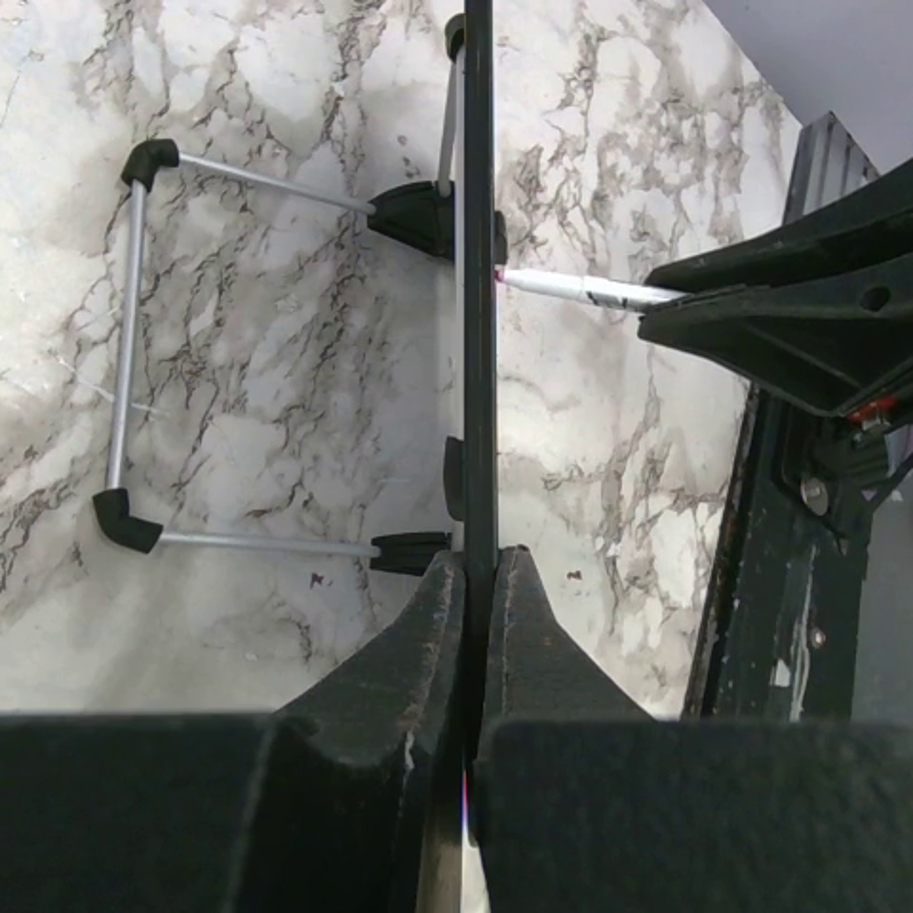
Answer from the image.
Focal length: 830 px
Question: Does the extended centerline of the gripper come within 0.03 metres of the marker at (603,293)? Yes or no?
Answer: no

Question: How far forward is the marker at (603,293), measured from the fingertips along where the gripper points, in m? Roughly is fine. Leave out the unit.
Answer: 0.15

